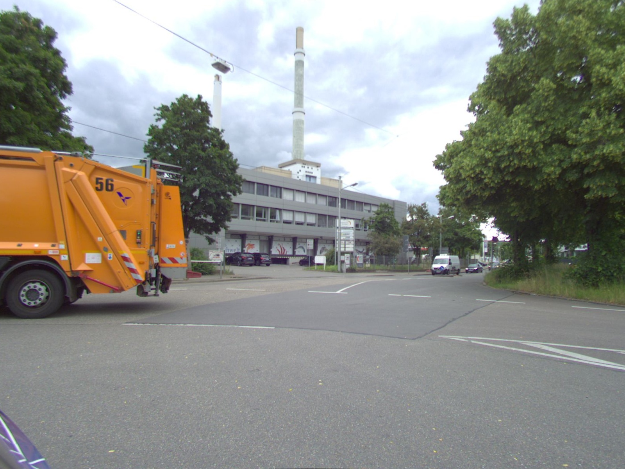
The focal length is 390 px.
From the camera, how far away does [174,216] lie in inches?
352

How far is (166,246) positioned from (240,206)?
141 feet

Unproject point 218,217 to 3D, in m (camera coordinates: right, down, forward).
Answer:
(-6.35, -1.11, 26.24)

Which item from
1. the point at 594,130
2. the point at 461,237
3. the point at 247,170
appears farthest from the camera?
the point at 461,237

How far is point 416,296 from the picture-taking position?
13954mm

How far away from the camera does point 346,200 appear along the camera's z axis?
67.6 meters

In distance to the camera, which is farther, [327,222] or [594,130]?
[327,222]

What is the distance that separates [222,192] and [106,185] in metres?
17.1

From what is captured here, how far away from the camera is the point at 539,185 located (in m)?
15.2

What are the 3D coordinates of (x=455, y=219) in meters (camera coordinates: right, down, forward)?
(27.38, -2.88, 74.60)

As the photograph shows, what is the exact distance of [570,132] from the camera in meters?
14.0

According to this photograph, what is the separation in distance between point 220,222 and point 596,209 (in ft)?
69.0

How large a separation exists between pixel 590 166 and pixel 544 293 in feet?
17.2

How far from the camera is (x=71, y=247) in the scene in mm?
8371

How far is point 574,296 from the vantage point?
15.1 m

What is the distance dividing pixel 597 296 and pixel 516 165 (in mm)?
5499

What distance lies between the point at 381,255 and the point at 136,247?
42.5 metres

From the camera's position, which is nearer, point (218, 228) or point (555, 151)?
point (555, 151)

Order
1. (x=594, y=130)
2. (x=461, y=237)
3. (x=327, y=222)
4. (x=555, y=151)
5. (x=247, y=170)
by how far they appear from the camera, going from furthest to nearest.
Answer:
(x=461, y=237), (x=327, y=222), (x=247, y=170), (x=555, y=151), (x=594, y=130)

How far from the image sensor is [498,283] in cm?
2461

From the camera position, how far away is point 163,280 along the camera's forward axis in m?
8.70

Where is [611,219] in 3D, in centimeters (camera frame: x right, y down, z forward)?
(1197, -58, 1555)

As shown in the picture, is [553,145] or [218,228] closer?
[553,145]
